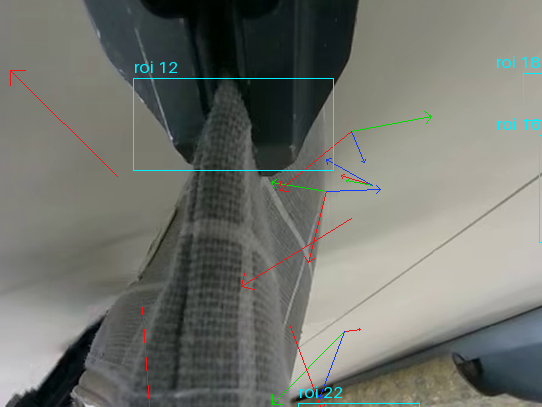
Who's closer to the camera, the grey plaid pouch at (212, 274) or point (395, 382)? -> the grey plaid pouch at (212, 274)
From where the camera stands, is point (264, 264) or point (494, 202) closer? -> point (264, 264)
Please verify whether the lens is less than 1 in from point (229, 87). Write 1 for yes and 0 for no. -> 0
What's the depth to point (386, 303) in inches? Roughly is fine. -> 16 in
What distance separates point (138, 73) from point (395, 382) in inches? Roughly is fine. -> 23 in
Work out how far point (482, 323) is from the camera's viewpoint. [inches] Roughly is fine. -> 22 in
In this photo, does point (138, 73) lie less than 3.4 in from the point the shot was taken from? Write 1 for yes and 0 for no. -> 1
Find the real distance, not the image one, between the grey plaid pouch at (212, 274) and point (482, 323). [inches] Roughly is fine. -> 23 in
